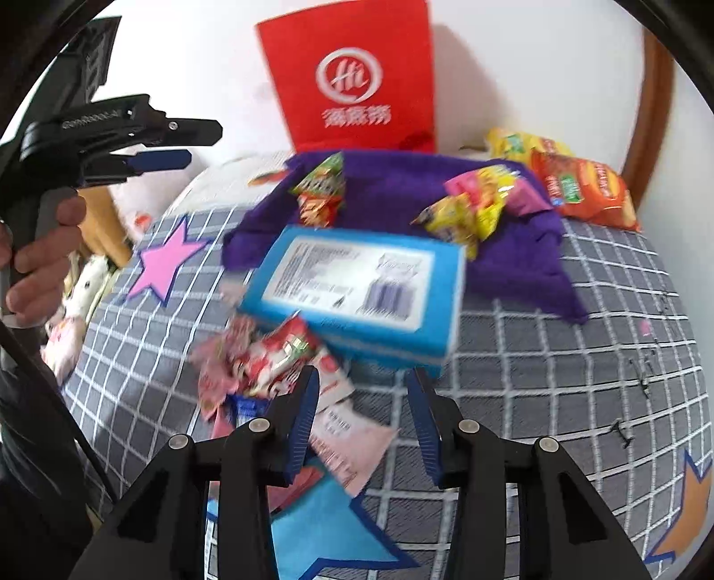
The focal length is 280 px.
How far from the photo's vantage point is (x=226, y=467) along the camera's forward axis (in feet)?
0.184

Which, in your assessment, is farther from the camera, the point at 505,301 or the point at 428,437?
the point at 505,301

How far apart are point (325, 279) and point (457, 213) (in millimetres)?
135

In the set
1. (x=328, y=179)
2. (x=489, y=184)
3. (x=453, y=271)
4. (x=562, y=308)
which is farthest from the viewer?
(x=328, y=179)

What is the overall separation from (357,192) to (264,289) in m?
0.212

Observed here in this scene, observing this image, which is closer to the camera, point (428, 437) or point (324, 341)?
point (428, 437)

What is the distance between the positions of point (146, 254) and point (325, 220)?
0.328m

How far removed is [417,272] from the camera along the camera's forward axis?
184 millimetres

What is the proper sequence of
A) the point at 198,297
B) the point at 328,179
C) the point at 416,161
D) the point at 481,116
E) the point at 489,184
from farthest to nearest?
1. the point at 481,116
2. the point at 416,161
3. the point at 328,179
4. the point at 198,297
5. the point at 489,184

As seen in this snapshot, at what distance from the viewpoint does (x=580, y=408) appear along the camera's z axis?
15.9cm

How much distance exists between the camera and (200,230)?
0.356m

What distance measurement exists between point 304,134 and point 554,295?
39.7cm

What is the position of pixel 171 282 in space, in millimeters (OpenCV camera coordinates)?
(-254, -28, 303)

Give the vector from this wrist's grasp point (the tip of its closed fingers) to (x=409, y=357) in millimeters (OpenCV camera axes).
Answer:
(30, -1, 49)

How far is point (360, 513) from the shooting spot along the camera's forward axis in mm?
146

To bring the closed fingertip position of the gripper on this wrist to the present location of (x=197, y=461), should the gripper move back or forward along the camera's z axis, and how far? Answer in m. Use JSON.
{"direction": "back", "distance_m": 0.068}

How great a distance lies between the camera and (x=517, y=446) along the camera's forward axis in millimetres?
69

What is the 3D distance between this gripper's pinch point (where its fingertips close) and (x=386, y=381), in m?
0.077

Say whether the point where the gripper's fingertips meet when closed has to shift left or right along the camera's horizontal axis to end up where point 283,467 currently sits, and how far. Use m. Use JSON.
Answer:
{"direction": "left", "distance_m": 0.023}

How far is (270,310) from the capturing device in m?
0.188

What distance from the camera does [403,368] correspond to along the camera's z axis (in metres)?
0.199

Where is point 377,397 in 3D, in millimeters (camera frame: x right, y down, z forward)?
(11, 69, 195)

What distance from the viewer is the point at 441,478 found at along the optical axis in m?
0.065

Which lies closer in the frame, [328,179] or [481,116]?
[328,179]

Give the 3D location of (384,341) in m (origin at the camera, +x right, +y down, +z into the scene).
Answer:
(0.014, 0.023, 0.170)

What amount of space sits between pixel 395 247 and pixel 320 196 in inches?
5.95

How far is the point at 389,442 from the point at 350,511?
0.190ft
